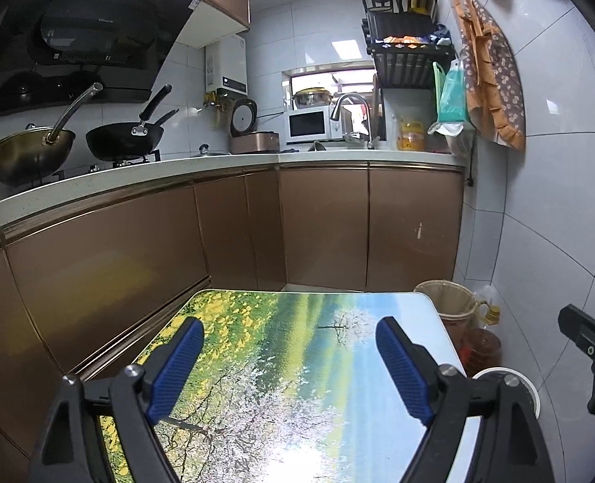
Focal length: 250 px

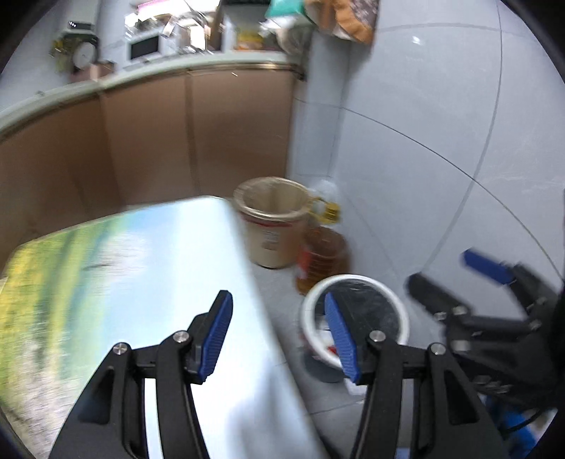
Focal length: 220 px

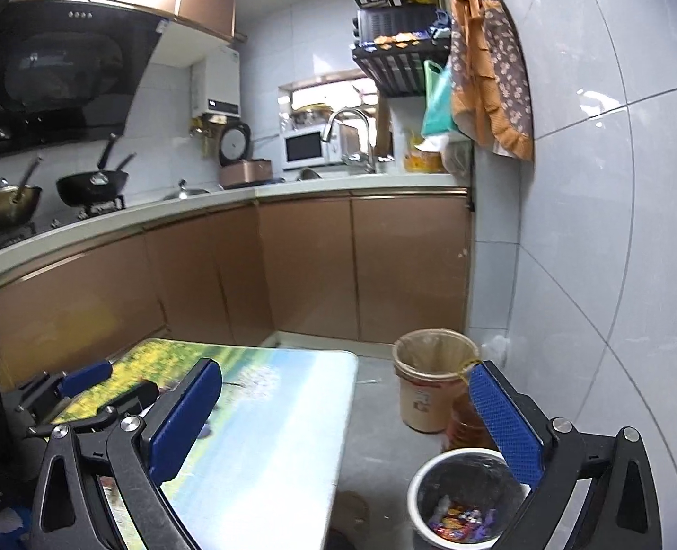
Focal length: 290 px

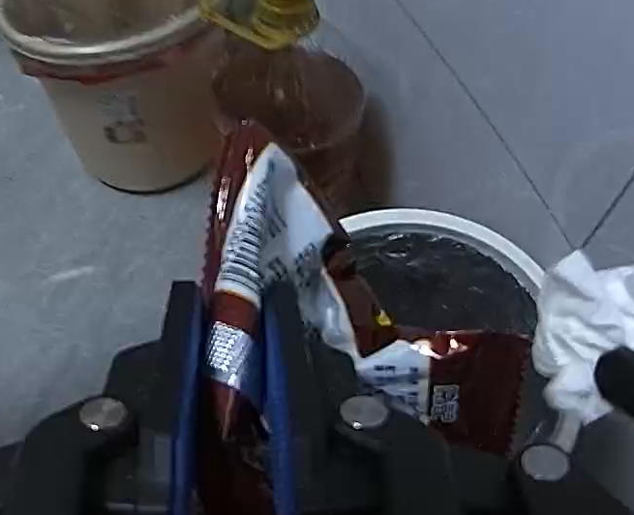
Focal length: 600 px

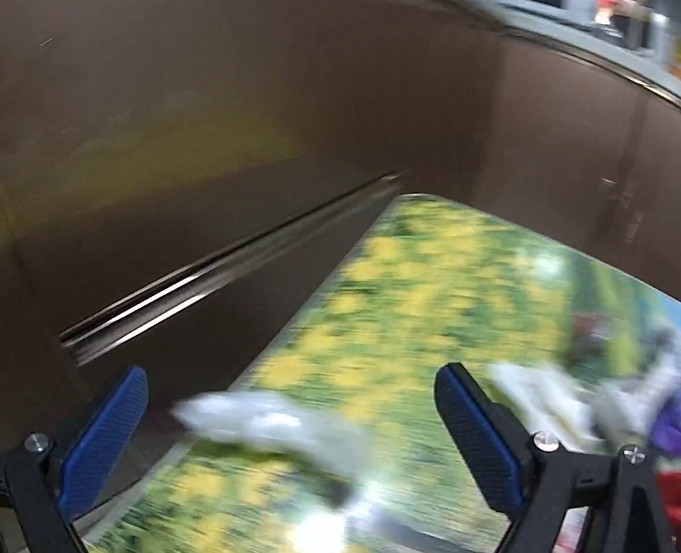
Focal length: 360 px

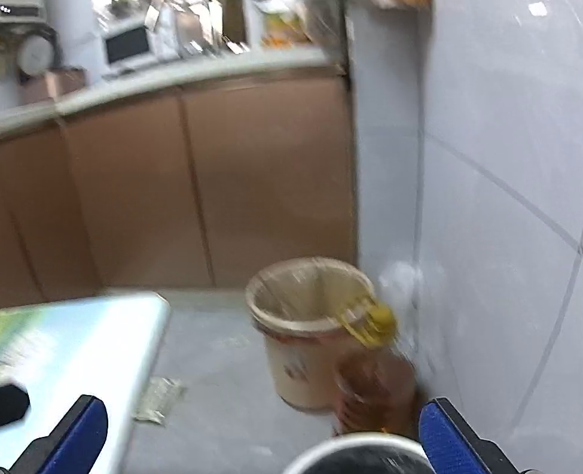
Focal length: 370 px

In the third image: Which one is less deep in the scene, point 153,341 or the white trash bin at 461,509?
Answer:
The white trash bin at 461,509
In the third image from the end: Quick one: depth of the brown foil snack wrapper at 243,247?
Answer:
Roughly 11.9 cm
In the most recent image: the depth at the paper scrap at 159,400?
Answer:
Roughly 84.6 cm
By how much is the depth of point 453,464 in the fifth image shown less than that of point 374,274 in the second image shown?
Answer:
39.2 cm
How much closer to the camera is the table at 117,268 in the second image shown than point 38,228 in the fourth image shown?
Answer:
47.3 cm
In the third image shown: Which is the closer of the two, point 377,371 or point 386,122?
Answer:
Point 377,371
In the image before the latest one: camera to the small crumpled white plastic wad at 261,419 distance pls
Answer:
Roughly 18.3 cm
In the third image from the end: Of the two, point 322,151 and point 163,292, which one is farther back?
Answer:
Point 163,292
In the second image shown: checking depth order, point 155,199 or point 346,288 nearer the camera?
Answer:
Point 346,288
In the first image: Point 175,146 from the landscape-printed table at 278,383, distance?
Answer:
Roughly 136.1 cm
